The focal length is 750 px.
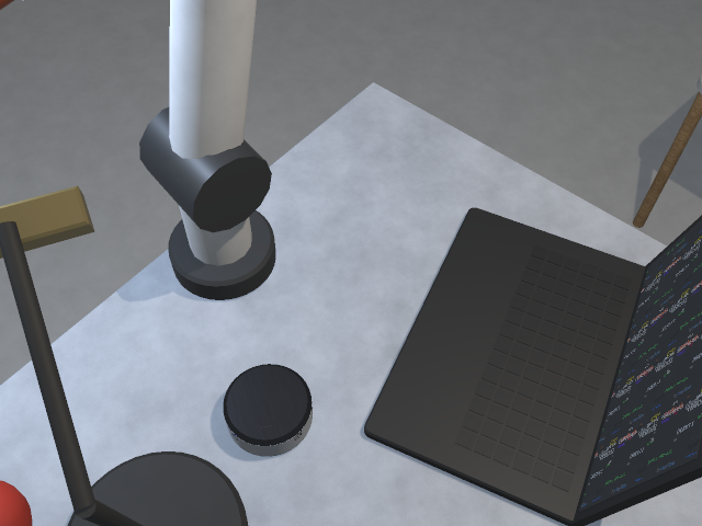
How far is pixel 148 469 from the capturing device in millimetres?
690

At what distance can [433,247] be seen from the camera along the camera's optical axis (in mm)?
867

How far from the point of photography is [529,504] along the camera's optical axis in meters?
0.683

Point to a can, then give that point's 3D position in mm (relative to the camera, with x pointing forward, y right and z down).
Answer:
(268, 410), at (707, -78, 140)

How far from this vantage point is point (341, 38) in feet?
7.579

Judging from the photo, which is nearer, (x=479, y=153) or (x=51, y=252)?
(x=479, y=153)

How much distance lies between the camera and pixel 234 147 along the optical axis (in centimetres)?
68.7

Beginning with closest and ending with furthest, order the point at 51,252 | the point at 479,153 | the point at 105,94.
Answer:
the point at 479,153 < the point at 51,252 < the point at 105,94

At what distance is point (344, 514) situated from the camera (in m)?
0.686

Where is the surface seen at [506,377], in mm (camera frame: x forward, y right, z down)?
(755, 157, 116)

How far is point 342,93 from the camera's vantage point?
216.4cm

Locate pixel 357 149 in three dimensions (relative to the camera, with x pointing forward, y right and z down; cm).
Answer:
(95.7, 0.8, -14.5)

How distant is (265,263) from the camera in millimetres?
812

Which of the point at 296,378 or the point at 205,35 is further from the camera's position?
the point at 296,378

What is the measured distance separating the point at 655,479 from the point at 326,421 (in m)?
0.309

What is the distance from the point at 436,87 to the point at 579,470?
1647 millimetres

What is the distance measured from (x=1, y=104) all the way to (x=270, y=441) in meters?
1.805

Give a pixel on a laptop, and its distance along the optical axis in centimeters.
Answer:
[553,370], 76.0 centimeters

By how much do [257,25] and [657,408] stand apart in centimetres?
200.2
